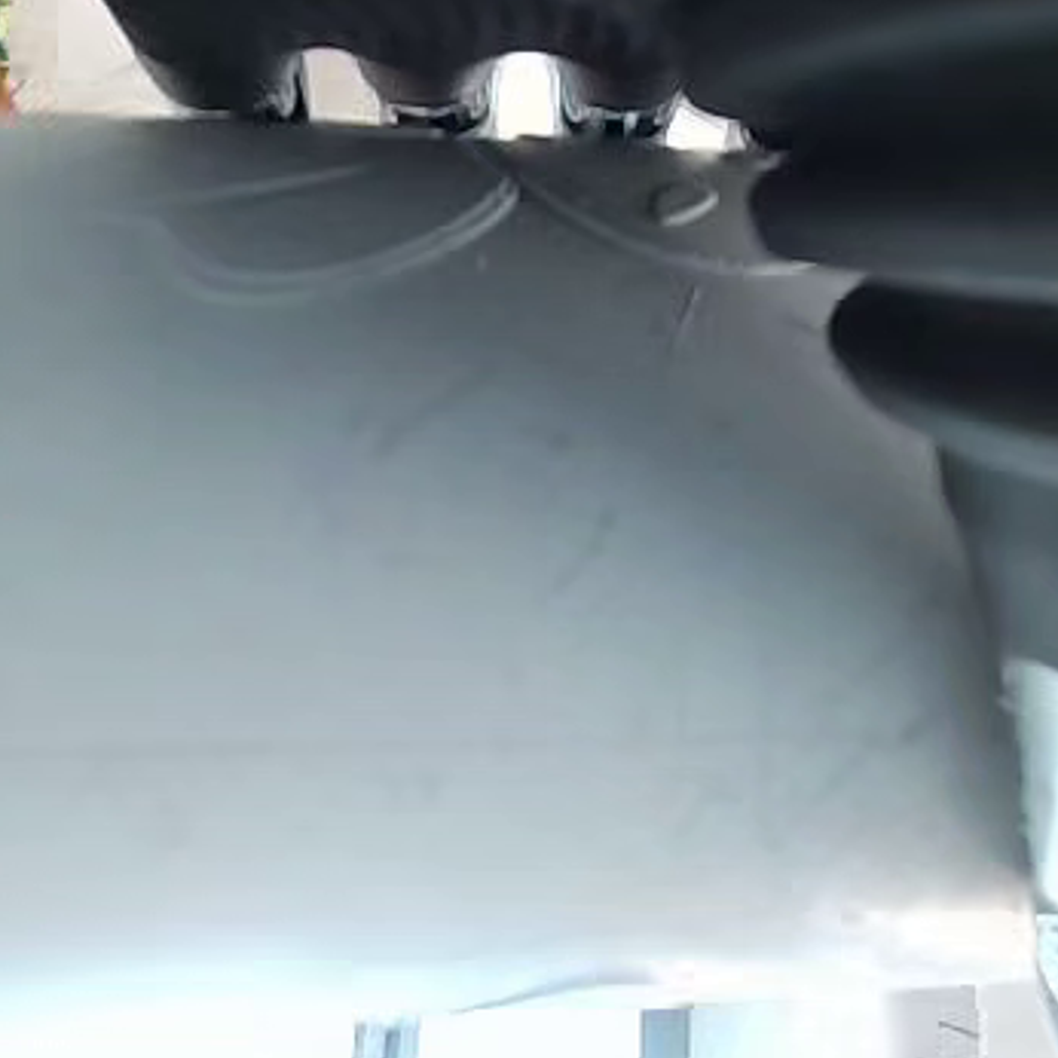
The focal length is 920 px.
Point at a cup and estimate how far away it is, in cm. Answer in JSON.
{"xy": [362, 610], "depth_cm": 7.2}
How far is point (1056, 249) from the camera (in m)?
0.053
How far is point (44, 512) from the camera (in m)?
0.073
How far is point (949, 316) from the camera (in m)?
0.062
